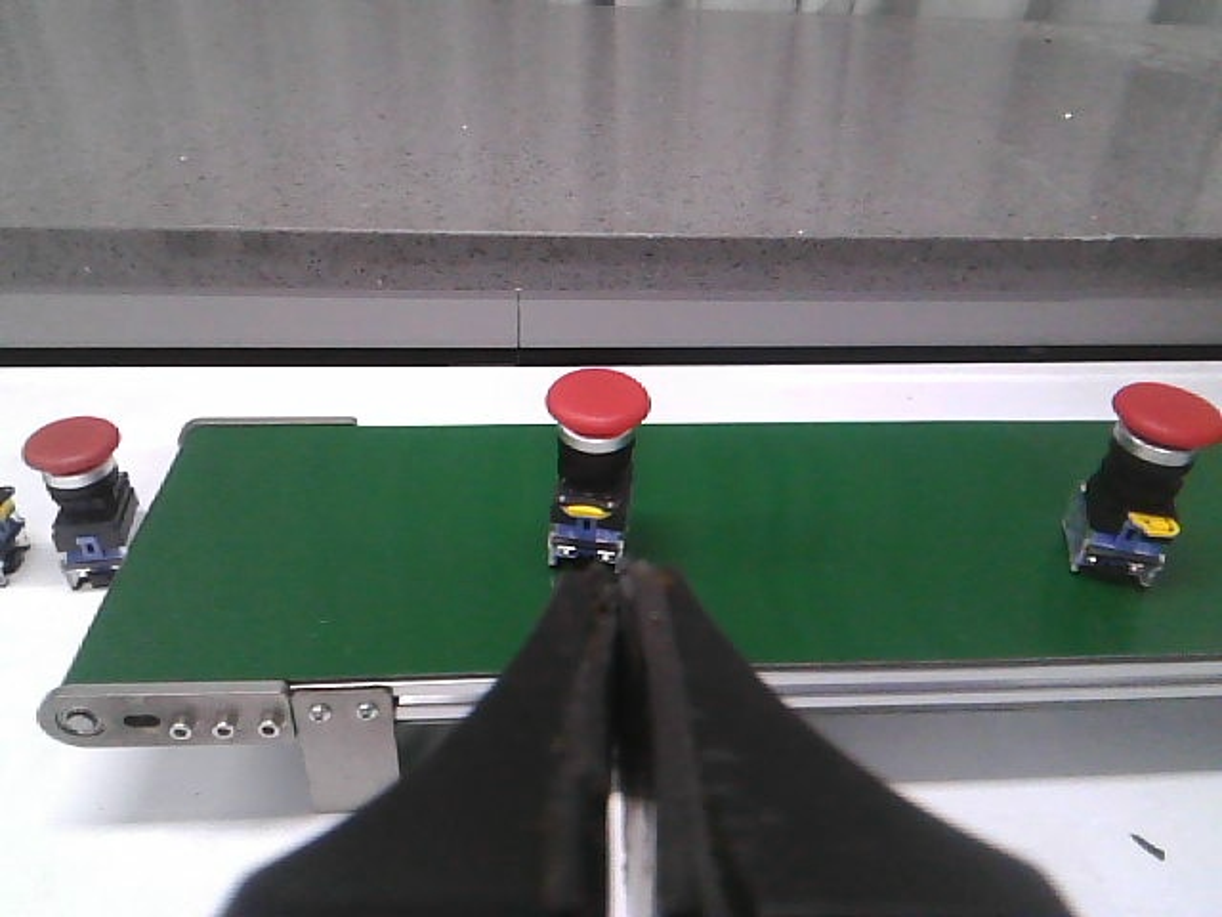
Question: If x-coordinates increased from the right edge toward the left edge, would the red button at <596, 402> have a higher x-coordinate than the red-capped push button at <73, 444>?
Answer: no

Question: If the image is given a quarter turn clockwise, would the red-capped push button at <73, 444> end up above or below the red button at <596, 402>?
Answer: above

